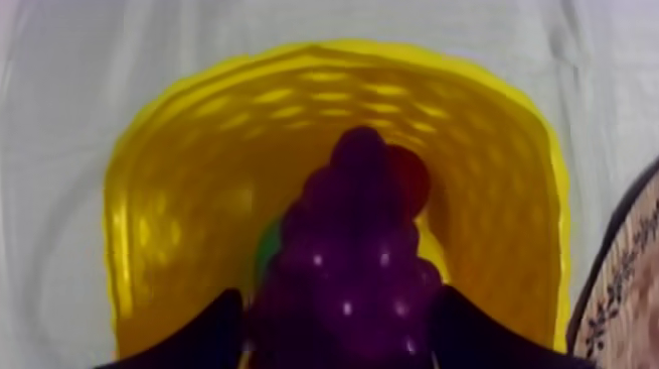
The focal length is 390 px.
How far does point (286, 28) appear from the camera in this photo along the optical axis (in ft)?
0.863

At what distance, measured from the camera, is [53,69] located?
0.295 metres

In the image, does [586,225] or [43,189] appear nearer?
[586,225]

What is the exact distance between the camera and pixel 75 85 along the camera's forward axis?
0.289 m

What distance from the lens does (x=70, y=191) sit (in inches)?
11.29

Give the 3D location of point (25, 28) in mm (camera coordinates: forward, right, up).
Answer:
(305, -333, 172)

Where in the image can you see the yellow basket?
[192,147]

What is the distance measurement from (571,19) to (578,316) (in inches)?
8.56

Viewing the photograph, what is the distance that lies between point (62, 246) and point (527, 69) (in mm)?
405

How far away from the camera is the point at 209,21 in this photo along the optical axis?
272mm

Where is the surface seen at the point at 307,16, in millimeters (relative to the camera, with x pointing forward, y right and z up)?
(261, -16, 120)

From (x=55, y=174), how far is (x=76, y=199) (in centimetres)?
3.7

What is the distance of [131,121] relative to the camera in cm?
27.9

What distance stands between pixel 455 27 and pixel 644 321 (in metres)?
0.265

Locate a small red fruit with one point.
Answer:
[413, 177]

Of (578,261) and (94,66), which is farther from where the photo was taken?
(94,66)

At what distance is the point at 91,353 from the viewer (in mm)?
281

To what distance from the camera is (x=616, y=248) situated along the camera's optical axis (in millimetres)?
217

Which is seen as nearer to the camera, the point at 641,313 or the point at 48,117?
the point at 641,313
